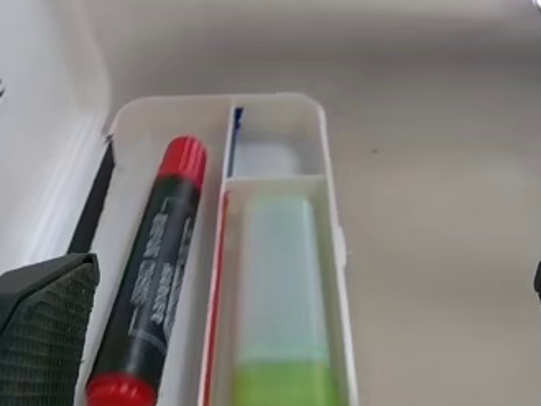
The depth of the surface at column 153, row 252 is 175 millimeters.
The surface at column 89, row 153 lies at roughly 215 millimeters from the camera.
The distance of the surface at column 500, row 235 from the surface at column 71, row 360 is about 144 millimeters.
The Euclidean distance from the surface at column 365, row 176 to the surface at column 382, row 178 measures 6 millimeters.
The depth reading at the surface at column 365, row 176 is 223 millimeters.
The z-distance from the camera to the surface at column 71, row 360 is 92 millimeters.
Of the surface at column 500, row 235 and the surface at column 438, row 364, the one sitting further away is the surface at column 500, row 235.
